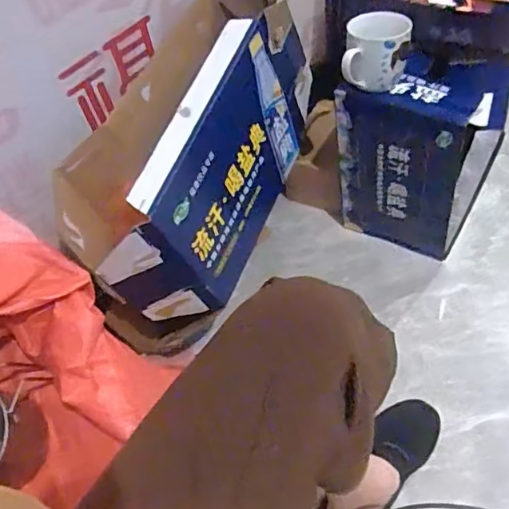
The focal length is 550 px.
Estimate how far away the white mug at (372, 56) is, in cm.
75.1
